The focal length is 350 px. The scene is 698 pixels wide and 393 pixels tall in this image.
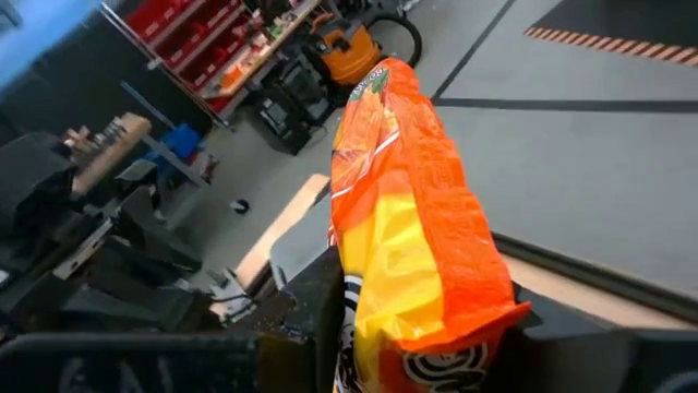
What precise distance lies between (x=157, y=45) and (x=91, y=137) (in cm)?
143.2

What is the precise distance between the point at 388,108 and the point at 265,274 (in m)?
0.660

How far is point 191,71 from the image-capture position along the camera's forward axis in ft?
12.848

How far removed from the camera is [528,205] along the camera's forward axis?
147.1cm

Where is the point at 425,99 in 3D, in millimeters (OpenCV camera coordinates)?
(22, -28, 100)

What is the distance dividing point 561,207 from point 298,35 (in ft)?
8.244

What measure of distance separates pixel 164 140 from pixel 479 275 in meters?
3.966

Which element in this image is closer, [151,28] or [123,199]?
[123,199]

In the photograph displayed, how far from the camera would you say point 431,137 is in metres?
0.089

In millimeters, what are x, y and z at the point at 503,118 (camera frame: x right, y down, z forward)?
(817, -431, 1863)

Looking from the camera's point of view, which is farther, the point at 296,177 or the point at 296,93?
the point at 296,93

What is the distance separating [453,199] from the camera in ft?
0.257

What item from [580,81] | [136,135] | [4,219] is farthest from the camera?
[136,135]

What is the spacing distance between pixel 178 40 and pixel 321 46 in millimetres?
1940

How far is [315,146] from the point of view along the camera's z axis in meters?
2.841

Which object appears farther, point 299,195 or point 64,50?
point 64,50

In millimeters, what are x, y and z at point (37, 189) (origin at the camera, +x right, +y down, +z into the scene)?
(-188, -6, 209)

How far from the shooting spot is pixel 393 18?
2.998 m

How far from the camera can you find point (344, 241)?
0.091m

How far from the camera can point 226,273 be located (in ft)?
2.547

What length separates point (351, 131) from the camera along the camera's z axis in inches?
4.25

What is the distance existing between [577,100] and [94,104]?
4461mm

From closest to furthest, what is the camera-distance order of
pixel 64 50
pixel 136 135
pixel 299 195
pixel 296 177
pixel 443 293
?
pixel 443 293 → pixel 299 195 → pixel 136 135 → pixel 296 177 → pixel 64 50
